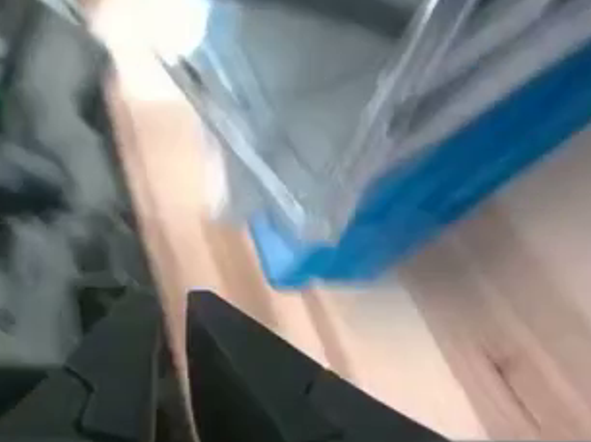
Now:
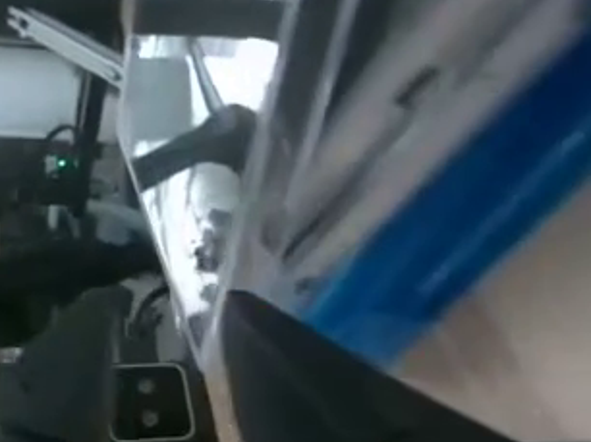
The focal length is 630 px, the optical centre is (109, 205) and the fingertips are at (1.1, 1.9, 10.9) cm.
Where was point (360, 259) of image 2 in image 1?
[442, 147]
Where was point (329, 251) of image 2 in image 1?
[427, 136]
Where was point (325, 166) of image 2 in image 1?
[456, 59]
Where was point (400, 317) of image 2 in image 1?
[428, 215]
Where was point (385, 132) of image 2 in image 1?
[522, 30]
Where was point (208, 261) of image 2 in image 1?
[274, 159]
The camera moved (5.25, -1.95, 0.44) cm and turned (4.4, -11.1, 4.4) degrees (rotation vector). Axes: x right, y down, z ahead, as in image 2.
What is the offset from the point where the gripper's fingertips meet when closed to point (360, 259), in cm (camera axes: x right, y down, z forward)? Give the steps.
In image 1: (442, 147)
Lens distortion: small
With the camera's turn undone = (442, 147) rotated by (-4.4, 11.1, -4.4) degrees = (611, 157)
Parallax in x = 611 - 360 = 251 px
Pixels from centre = 611 - 109 = 502 px
Depth = (focal length * move right - pixels from centre * move ahead) / parallax = (630 * 5.25 - 502 * 0.44) / 251 = (3307.5 - 220.88) / 251 = 3086.62 / 251 = 12.3 cm
Right of the camera = (x - centre x) * depth / focal length = (360 - 109) * 12.3 / 630 = 4.9 cm
Down from the camera = (y - centre y) * depth / focal length = (259 - 205) * 12.3 / 630 = 1.1 cm
From the fingertips = (right, down, depth) - fingertips = (4.9, 1.1, 12.3) - (1.1, 1.9, 10.9) = (3.8, -0.8, 1.4) cm
Between the fingers? no
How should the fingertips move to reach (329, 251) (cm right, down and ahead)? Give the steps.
In image 1: (427, 136)
Lens distortion: small
With the camera's turn undone = (427, 136) rotated by (-4.4, 11.1, -4.4) degrees = (590, 147)
Parallax in x = 590 - 329 = 261 px
Pixels from centre = 590 - 109 = 481 px
Depth = (focal length * move right - pixels from centre * move ahead) / parallax = (630 * 5.25 - 481 * 0.44) / 261 = (3307.5 - 211.64) / 261 = 3095.86 / 261 = 11.9 cm
Right of the camera = (x - centre x) * depth / focal length = (329 - 109) * 11.9 / 630 = 4.2 cm
Down from the camera = (y - centre y) * depth / focal length = (251 - 205) * 11.9 / 630 = 0.9 cm
From the fingertips = (right, down, depth) - fingertips = (4.2, 0.9, 11.9) - (1.1, 1.9, 10.9) = (3.1, -1.0, 1.0) cm
Between the fingers? maybe
